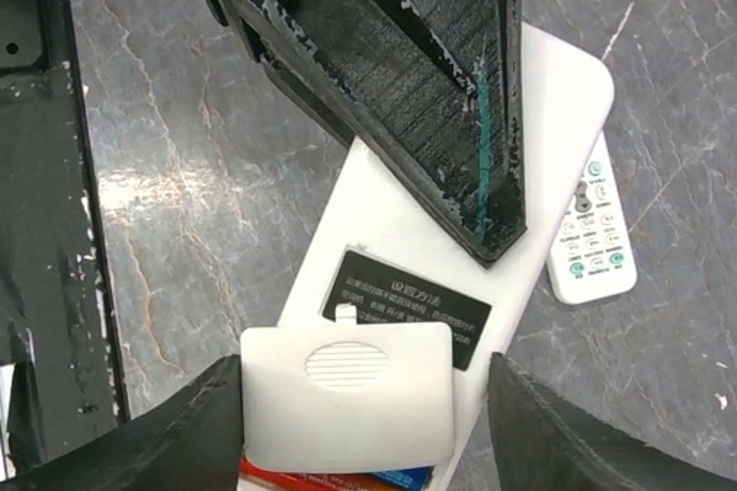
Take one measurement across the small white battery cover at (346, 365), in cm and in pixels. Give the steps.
Actual span ≈ 3.9 cm
Edges: (344, 304), (350, 472)
Span in pixels = √((350 − 344)² + (472 − 304)²) = 168 px
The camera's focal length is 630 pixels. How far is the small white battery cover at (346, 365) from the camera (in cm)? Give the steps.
Distance = focal length × actual span / span in pixels = 630 × 3.9 / 168 = 14.6 cm
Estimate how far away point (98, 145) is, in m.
0.344
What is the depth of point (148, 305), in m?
0.345
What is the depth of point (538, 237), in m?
0.149
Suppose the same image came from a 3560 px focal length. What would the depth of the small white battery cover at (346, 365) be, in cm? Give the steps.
Distance = focal length × actual span / span in pixels = 3560 × 3.9 / 168 = 82.6 cm
